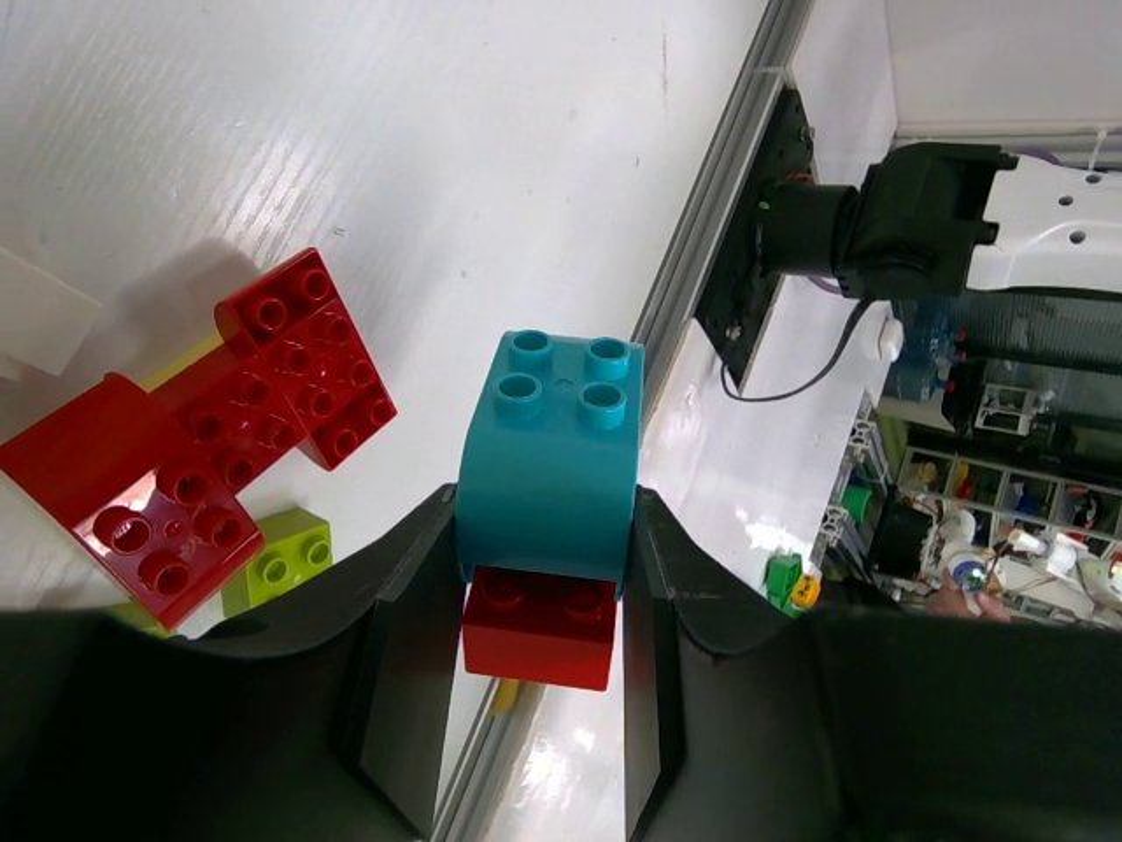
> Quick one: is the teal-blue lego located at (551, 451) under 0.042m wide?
Yes.
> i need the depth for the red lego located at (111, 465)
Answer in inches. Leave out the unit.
6
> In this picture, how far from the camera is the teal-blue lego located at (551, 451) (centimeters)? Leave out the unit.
12
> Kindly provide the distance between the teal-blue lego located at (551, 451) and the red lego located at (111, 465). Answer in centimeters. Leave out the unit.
10
